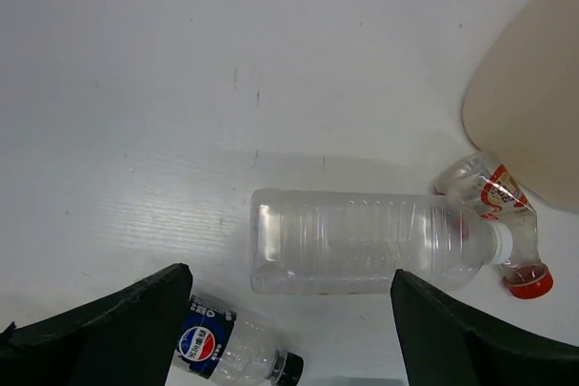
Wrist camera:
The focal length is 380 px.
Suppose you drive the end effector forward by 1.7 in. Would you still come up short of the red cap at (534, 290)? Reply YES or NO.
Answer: YES
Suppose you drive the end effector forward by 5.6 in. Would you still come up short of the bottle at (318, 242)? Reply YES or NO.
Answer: NO
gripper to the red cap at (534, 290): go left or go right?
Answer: Right
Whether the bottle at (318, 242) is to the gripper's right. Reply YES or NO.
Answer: YES
